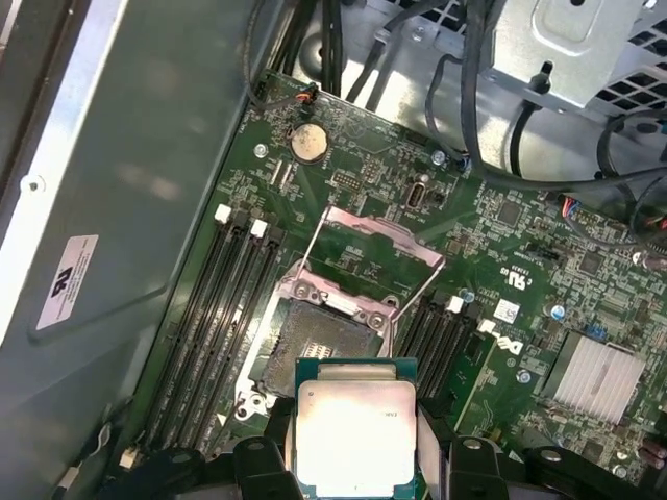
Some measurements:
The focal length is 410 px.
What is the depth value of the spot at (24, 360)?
About 12.0 cm.
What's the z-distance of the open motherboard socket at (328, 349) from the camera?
About 24.2 cm.
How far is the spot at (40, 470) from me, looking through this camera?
About 16.9 cm.
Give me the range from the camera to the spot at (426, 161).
About 23.9 cm.
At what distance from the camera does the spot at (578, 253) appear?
About 24.6 cm.
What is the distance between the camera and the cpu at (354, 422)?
About 14.8 cm.
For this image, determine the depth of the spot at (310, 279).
About 22.9 cm.
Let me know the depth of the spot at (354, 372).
About 15.3 cm.
